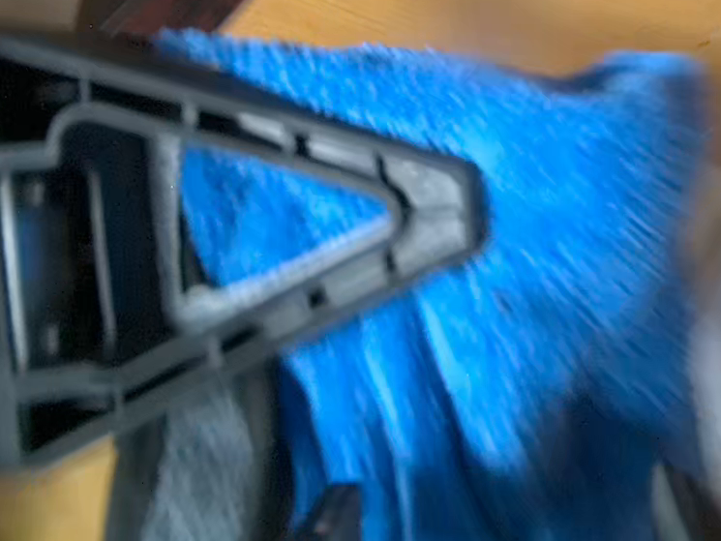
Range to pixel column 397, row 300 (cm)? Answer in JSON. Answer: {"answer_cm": 11.7}
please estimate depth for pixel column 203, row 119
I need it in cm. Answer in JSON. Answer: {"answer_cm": 11.2}
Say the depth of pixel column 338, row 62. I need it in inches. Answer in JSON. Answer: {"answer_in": 4.6}
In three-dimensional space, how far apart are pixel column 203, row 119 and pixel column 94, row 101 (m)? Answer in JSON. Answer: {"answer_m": 0.016}
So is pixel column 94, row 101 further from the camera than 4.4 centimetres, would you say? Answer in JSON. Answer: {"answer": true}
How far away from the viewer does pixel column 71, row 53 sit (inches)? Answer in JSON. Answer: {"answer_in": 4.2}
